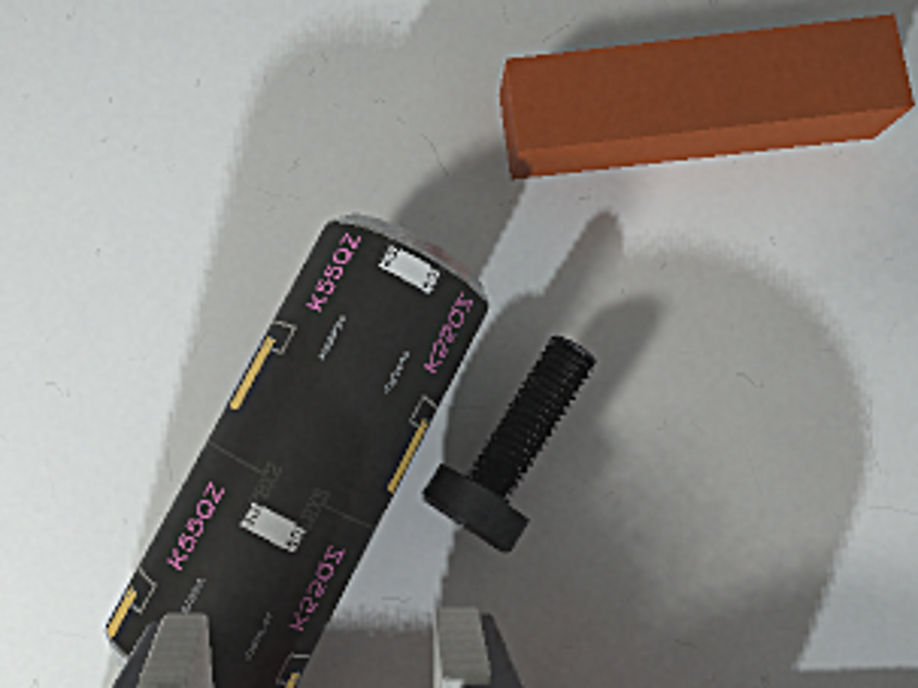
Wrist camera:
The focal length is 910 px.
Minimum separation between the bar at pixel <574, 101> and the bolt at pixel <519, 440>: 2 in
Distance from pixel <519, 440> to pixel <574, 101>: 4 in
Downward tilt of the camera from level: 80 degrees
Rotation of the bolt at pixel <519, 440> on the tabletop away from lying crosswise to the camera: 58 degrees
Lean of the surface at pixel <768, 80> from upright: 90 degrees
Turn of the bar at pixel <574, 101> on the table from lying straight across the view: 7 degrees
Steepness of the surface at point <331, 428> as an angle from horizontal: 12 degrees
